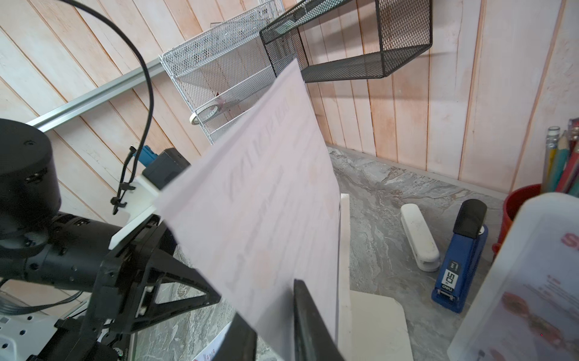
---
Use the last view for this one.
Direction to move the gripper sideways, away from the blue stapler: left.
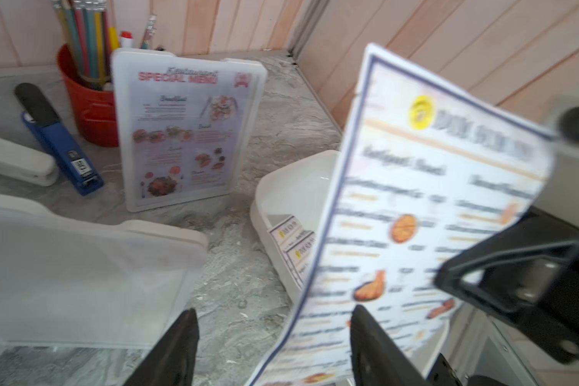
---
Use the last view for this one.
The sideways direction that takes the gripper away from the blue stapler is right.
